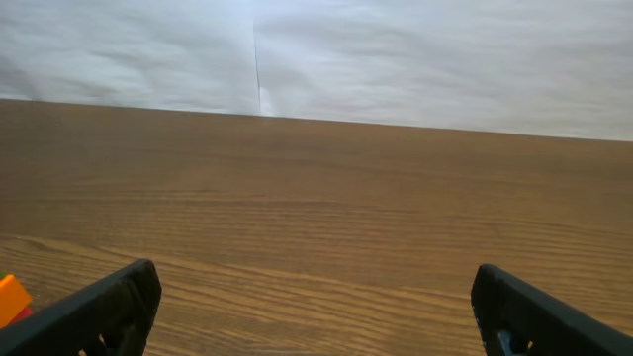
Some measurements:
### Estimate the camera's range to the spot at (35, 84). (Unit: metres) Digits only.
0.717

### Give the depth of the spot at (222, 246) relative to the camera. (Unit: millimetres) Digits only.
353

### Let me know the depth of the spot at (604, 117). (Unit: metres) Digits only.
0.554

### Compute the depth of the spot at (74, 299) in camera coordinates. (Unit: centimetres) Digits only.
7.3

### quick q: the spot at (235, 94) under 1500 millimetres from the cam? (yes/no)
Yes

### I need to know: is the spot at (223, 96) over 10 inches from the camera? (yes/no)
Yes

